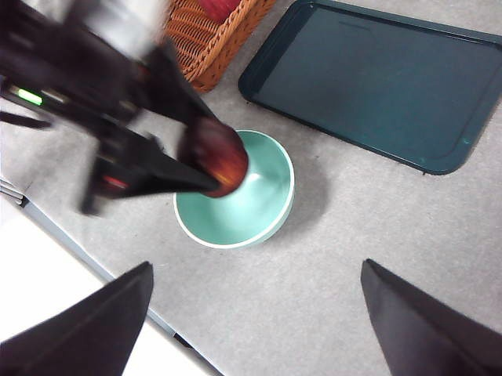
If the black tray at pixel <405, 88> were shoved to the left across the picture, would it head toward the middle or the edge?
Options: the middle | the edge
the middle
To drag the black tray at pixel <405, 88> away from the centre of the photo, which way should it be pulled, right or left?
Options: right | left
right
